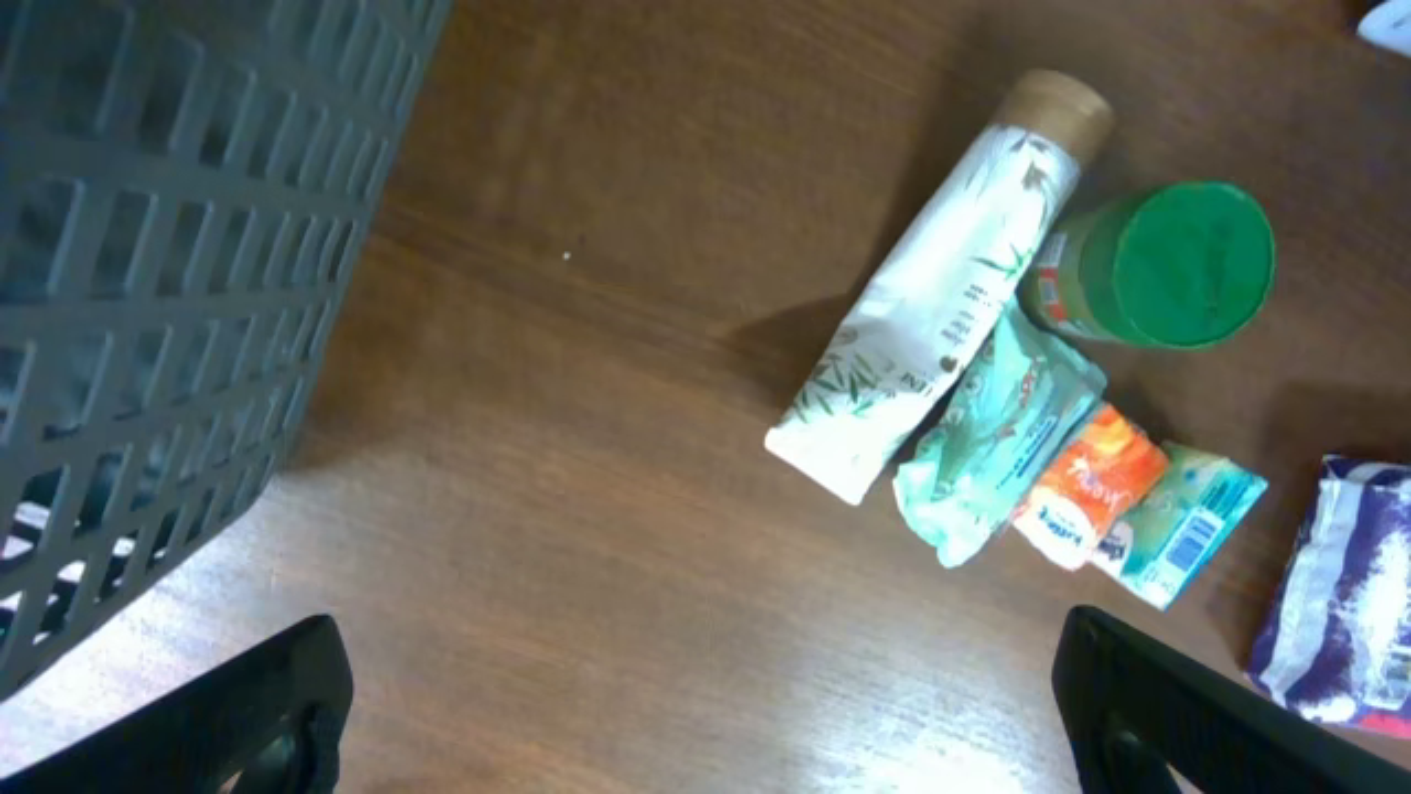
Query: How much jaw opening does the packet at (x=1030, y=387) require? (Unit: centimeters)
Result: ~5.5 centimeters.
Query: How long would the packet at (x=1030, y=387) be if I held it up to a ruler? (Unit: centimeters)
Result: ~11.9 centimeters.
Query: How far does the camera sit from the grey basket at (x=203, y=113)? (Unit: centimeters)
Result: ~17.1 centimeters.
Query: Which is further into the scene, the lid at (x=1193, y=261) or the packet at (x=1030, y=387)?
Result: The packet.
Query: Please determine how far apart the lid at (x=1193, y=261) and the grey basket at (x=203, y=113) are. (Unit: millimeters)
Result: ~332 millimeters.
